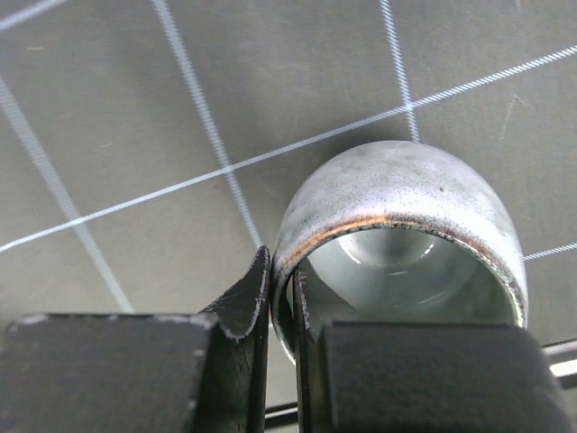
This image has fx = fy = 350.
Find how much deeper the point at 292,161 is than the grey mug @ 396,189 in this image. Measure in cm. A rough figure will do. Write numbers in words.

nine centimetres

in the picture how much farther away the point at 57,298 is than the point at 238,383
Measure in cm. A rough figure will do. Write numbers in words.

nineteen centimetres

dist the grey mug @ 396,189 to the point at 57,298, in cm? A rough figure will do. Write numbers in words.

twenty-four centimetres

